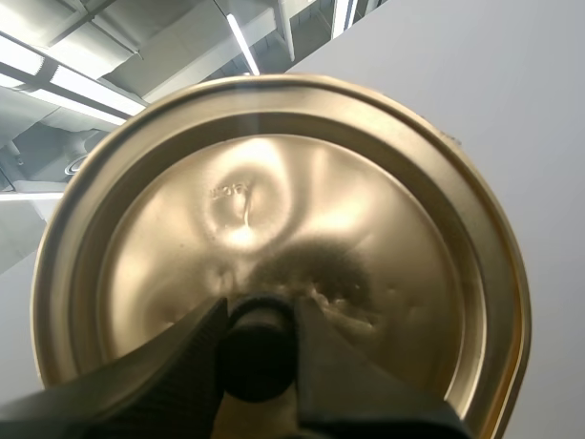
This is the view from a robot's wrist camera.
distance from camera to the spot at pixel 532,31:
0.31 m
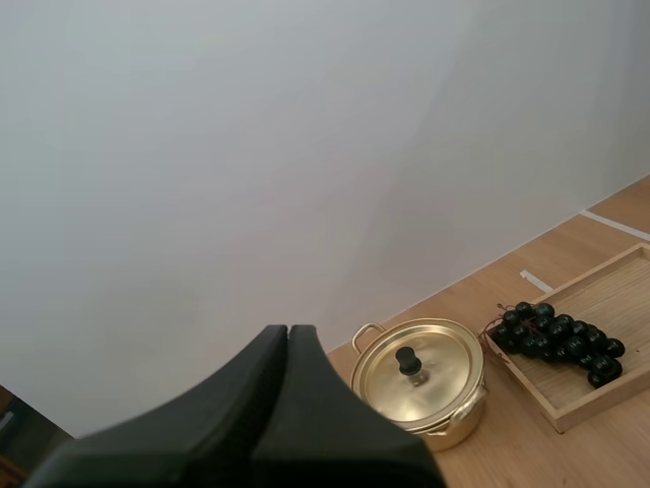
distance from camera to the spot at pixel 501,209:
0.66 m
